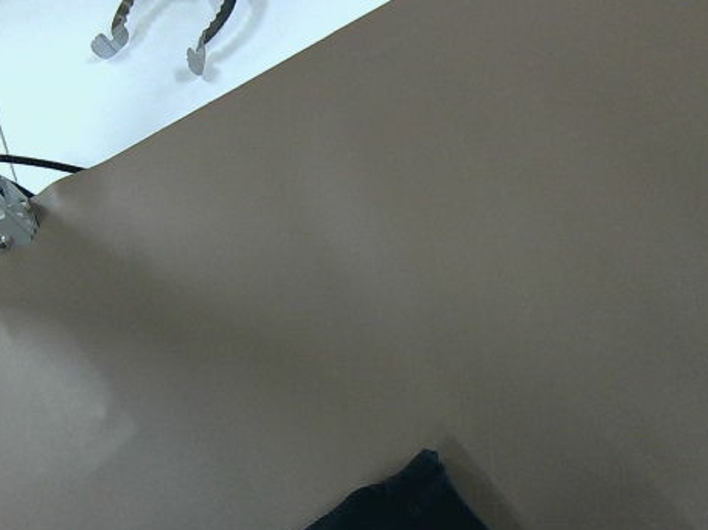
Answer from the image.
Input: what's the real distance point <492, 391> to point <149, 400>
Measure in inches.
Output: 6.5 inches
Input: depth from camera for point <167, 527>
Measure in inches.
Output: 12.2 inches
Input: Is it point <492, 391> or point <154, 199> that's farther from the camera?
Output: Point <154, 199>
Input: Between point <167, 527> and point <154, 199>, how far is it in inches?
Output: 7.5 inches
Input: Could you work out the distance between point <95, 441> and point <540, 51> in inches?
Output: 12.4 inches
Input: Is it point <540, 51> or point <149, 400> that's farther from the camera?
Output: Point <540, 51>
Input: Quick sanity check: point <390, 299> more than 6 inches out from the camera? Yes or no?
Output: Yes
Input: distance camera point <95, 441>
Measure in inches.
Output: 13.4 inches
